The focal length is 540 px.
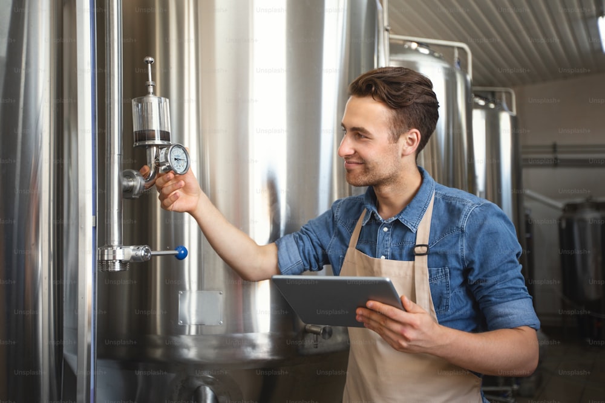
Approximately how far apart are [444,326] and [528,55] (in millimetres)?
6592

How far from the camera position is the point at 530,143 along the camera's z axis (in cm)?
802

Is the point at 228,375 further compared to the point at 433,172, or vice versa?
the point at 433,172

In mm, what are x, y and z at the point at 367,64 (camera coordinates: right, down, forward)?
(258, -542, 2121)

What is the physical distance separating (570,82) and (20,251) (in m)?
8.16

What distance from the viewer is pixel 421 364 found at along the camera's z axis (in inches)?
56.4

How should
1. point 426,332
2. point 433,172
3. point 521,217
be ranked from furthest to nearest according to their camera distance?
point 521,217, point 433,172, point 426,332

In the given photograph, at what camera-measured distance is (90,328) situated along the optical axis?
118cm

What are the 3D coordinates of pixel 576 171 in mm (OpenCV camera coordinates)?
(3904, -423, 7629)

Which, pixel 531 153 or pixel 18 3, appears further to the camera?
pixel 531 153

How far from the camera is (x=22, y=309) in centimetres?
165

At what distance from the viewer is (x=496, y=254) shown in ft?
4.47

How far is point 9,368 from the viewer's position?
1.63m

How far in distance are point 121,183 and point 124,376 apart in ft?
2.62

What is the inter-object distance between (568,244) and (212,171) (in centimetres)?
606

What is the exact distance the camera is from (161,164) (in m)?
1.41

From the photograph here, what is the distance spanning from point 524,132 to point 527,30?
93.1 inches

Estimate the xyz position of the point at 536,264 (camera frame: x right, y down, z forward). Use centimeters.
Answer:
(348, 94, 794)

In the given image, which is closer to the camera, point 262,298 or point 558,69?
point 262,298

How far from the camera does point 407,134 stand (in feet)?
5.07

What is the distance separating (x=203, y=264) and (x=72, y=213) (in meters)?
0.59

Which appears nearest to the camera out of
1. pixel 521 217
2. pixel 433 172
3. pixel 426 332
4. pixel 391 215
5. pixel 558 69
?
pixel 426 332

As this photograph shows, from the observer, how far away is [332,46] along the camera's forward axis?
194 cm
